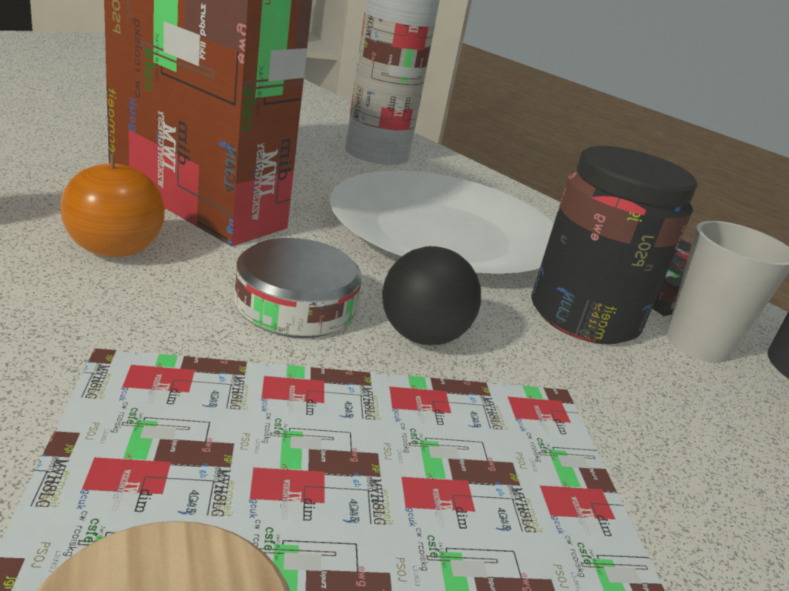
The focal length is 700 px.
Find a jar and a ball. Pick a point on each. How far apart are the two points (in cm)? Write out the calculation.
Jar: pixel (612, 243), depth ≈ 47.7 cm
Ball: pixel (431, 295), depth ≈ 43.7 cm
Difference in the image plane ≈ 13.1 cm
Depth difference = 47.7 − 43.7 = 4.0 cm
Distance = √(difference in the image plane² + depth difference²) = √(13.1² + 4.0²) = 13.7 cm
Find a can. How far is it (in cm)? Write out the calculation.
Position in the image: (297, 287)
Opposite edges: (235, 281), (358, 294)
Size in the image = √((358 − 235)² + (294 − 281)²) = 124 px
True size ≈ 8.1 cm
Depth = focal length × true size ÷ size in the image = 700 × 8.1 ÷ 124 = 45.7 cm
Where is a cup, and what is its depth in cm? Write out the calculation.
Position in the image: (724, 288)
Opposite edges: (710, 362), (748, 228)
Size in the image = √((748 − 710)² + (362 − 228)²) = 139 px
True size ≈ 10.6 cm
Depth = focal length × true size ÷ size in the image = 700 × 10.6 ÷ 139 = 53.4 cm
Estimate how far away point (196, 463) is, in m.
0.348
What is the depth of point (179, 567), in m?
0.172
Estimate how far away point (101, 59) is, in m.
0.953
